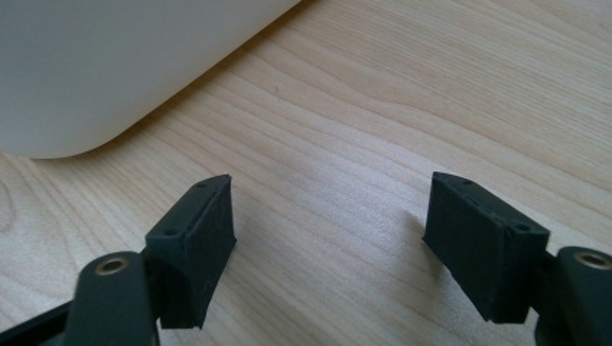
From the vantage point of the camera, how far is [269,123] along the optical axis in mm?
130

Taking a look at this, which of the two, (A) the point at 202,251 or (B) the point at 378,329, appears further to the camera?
(B) the point at 378,329

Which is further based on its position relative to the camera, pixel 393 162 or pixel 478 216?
pixel 393 162

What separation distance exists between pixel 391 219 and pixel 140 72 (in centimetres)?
10.3

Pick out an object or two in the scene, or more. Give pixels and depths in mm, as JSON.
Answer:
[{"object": "table", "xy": [404, 108], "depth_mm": 134}, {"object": "bin", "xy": [108, 65], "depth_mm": 100}]

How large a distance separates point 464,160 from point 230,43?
0.11 metres

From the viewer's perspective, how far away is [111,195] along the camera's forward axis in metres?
0.11

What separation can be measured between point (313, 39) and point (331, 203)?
0.09m

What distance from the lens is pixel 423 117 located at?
0.13 m

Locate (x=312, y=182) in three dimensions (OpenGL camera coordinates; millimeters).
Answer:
(3, -4, -116)

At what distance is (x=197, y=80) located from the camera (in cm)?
14.2

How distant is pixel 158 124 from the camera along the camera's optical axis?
0.423 feet

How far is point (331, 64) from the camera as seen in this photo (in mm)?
147

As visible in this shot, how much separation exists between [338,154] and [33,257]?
0.358ft

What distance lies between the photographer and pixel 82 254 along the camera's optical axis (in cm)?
10.2

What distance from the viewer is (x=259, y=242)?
105 millimetres

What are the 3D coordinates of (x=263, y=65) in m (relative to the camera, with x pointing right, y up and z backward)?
(-0.020, 0.050, -0.146)

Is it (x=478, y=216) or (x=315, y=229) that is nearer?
(x=478, y=216)
